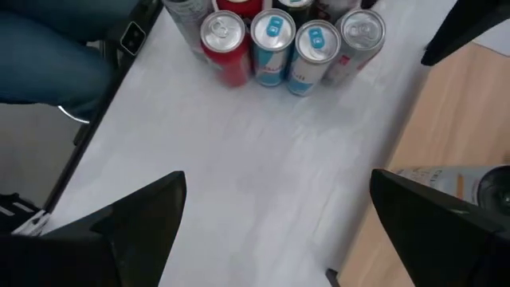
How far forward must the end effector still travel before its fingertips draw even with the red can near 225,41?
238 mm.
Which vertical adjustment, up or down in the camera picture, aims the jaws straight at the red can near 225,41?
Up.
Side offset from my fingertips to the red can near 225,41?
43 mm left.
